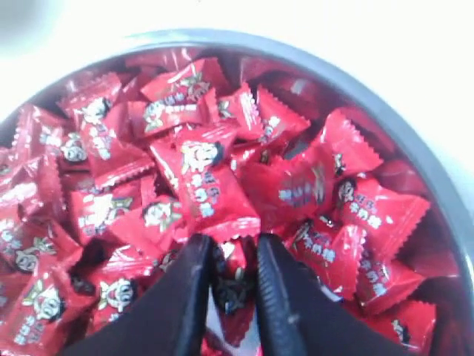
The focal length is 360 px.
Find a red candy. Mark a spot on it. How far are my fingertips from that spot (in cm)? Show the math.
Where the fingertips would meet: pixel (234, 259), depth ≈ 12.0 cm
Red candy: pixel (389, 215), depth ≈ 14.3 cm
Forward = object depth - fingertip depth = 14.3 - 12.0 = 2.3 cm
Right of the fingertips ≈ 6.0 cm
Down from the fingertips ≈ -1.1 cm
Distance = √(forward² + right² + down²) = √(2.3² + 6.0² + (-1.1)²) = 6.5 cm
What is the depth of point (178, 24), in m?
0.208
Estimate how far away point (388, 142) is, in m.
0.145
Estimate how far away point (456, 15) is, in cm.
18.7
